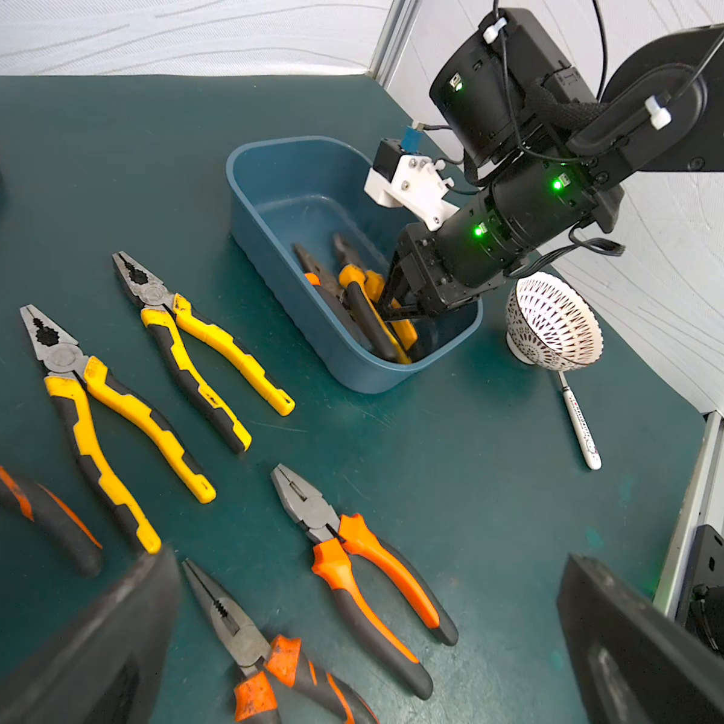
[request] vertical offset, wrist-cam image, gripper line to the blue storage box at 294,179
[A] 0.046m down
[B] 0.046m up
[reply] B
[request] Tell me whether the blue storage box sits left of the fingers.
[A] Yes
[B] No
[reply] A
[request] Along the approach direction, how far must the gripper still advance to reach the blue storage box?
[A] 0.730m
[B] 0.384m
[C] 1.386m
[D] 2.632m
[reply] B
[request] Tell me the distance from the camera to the pliers at 330,529.
[A] 0.273m
[B] 0.555m
[reply] A
[request] Give the horizontal offset in the image from the fingertips to the pliers at 330,529.
[A] 0.027m to the right
[B] 0.027m to the left
[reply] B
